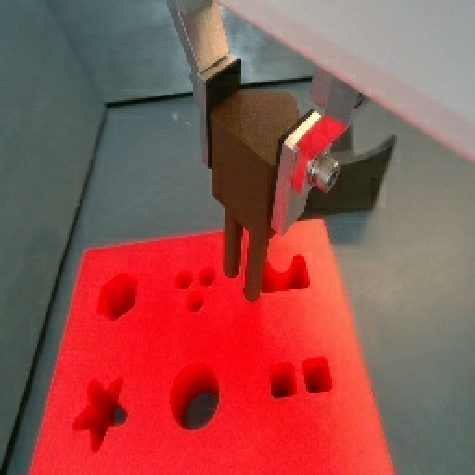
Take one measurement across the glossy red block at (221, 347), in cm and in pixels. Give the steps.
Actual span ≈ 22.6 cm
Opposite edges: (62, 347), (359, 347)
Span in the image = 359 − 62 = 297 px
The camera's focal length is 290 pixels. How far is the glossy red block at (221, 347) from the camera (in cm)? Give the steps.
Depth = focal length × actual span / span in the image = 290 × 22.6 / 297 = 22.1 cm
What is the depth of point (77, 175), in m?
0.379
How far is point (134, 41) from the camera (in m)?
0.462
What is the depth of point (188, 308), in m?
0.241
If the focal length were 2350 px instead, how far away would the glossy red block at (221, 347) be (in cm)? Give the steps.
Depth = focal length × actual span / span in the image = 2350 × 22.6 / 297 = 178.8 cm
